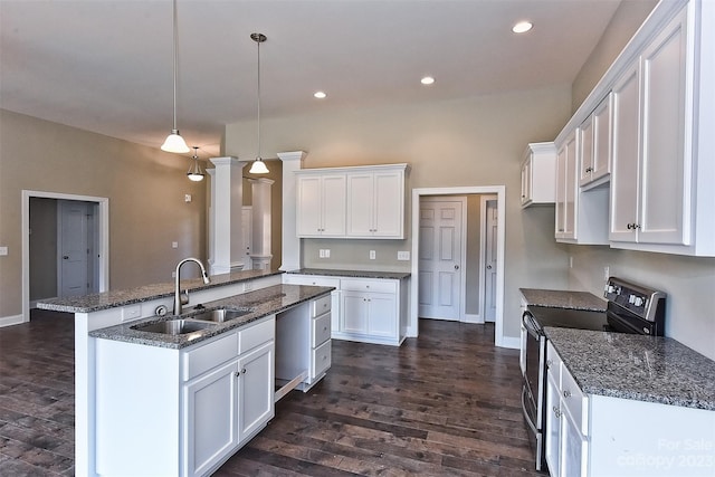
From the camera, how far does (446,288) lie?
19.9ft

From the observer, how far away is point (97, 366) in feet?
6.64

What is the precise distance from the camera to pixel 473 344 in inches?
186

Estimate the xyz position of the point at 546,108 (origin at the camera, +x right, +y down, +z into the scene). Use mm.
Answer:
(2267, -1552, 4430)

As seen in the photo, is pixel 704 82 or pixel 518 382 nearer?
pixel 704 82

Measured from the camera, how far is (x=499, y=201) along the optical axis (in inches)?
183

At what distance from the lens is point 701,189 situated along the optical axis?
126cm

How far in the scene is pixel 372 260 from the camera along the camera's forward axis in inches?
207

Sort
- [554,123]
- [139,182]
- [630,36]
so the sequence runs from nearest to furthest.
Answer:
[630,36] < [554,123] < [139,182]

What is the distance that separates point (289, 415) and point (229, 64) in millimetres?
3404

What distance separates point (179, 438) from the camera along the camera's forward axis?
1.84 metres

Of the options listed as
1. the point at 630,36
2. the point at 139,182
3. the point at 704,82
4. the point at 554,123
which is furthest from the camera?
the point at 139,182

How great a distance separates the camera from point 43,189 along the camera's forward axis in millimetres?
5719

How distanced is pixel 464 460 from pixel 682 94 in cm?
220

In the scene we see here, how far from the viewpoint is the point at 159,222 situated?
7.66 m

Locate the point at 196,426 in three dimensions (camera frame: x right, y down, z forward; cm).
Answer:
(-85, 98, 194)

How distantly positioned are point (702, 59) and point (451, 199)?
4.74m

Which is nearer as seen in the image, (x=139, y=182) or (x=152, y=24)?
(x=152, y=24)

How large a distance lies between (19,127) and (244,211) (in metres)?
3.83

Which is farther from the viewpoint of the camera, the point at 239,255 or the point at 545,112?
the point at 239,255

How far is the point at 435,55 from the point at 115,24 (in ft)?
9.22

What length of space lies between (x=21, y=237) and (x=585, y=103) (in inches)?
284

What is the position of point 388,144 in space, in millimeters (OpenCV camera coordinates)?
(425, -1299, 5121)
